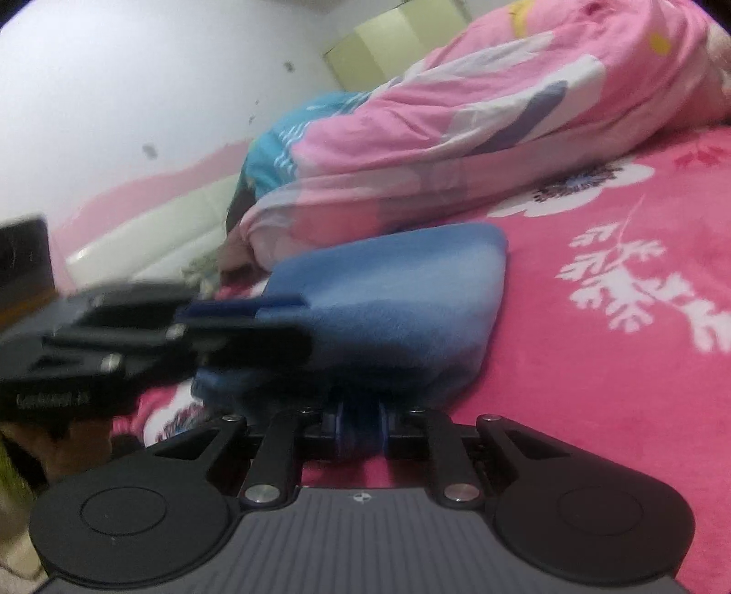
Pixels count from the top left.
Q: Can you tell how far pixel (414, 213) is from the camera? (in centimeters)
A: 53.1 cm
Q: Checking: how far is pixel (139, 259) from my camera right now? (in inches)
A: 41.0 in
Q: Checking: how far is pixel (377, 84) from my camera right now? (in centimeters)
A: 198.2 cm
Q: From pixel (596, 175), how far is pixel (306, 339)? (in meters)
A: 0.456 m
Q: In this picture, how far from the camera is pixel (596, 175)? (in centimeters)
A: 35.6 cm
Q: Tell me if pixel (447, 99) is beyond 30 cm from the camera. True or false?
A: true
